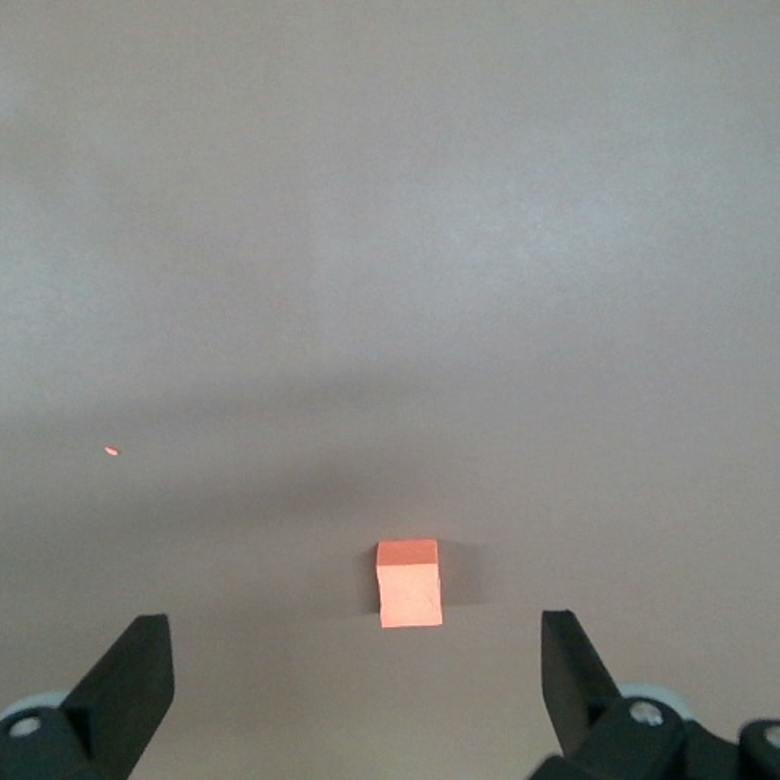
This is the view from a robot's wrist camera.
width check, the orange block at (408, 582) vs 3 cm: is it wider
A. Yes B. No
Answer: A
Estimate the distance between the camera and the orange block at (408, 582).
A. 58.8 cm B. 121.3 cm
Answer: A
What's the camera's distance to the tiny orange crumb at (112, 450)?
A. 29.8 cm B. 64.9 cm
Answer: B
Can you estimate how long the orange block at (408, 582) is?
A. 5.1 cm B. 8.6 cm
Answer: B
